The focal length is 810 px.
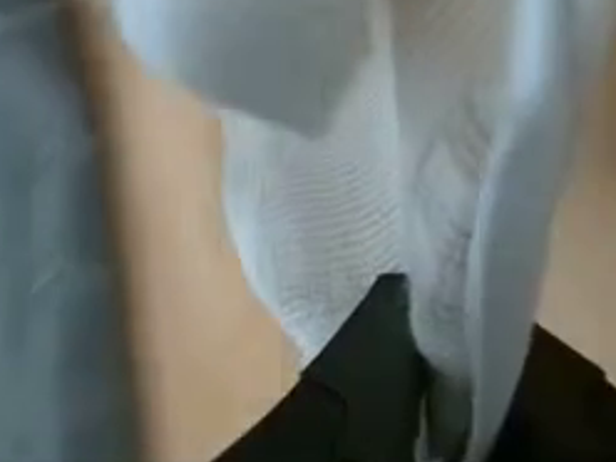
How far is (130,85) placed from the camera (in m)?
0.20

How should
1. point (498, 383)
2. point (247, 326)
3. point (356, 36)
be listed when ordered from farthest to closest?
point (247, 326) > point (356, 36) > point (498, 383)

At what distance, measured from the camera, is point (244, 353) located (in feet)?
0.67

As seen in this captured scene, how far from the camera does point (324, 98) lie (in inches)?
4.84

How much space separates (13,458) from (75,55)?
12.1 cm

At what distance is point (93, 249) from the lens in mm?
212

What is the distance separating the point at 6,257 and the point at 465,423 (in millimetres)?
179

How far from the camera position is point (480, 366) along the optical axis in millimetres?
78

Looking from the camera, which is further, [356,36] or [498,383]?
[356,36]

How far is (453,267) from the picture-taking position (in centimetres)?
8.9

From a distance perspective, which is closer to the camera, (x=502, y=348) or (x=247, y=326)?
(x=502, y=348)

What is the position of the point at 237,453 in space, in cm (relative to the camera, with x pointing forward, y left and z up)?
(6.3, 0.5, -1.7)

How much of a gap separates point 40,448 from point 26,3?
0.397 feet

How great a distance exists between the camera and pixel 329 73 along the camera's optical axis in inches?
4.77

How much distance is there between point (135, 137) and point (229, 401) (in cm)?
7.2

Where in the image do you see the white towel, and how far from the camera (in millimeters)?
(450, 373), 87 millimeters

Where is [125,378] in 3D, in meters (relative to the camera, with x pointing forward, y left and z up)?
(0.225, 0.050, -0.040)

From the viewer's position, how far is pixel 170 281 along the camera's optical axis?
0.21m
